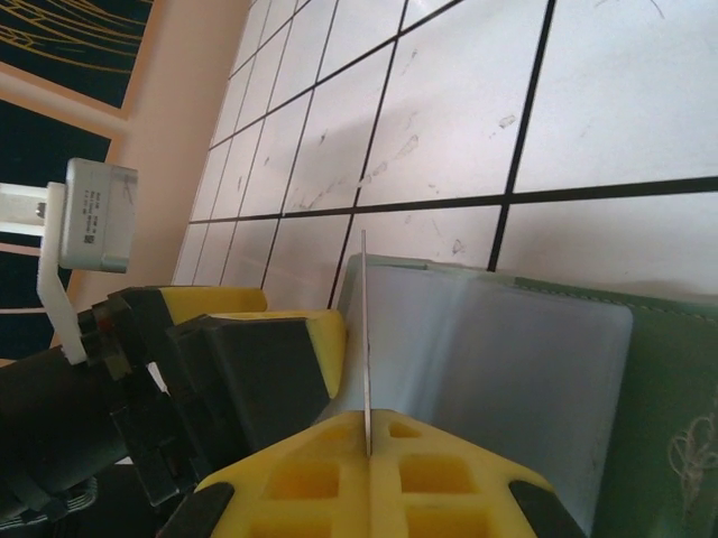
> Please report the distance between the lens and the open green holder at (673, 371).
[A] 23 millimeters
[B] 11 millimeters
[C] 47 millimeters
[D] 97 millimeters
D
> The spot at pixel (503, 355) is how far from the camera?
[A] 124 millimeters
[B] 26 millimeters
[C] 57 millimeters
A
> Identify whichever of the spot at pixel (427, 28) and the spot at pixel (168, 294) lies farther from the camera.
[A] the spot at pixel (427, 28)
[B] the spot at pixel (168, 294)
B
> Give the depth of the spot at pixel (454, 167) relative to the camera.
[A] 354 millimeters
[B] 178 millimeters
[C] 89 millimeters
B
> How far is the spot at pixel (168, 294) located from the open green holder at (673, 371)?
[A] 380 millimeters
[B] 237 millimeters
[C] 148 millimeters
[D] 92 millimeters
B
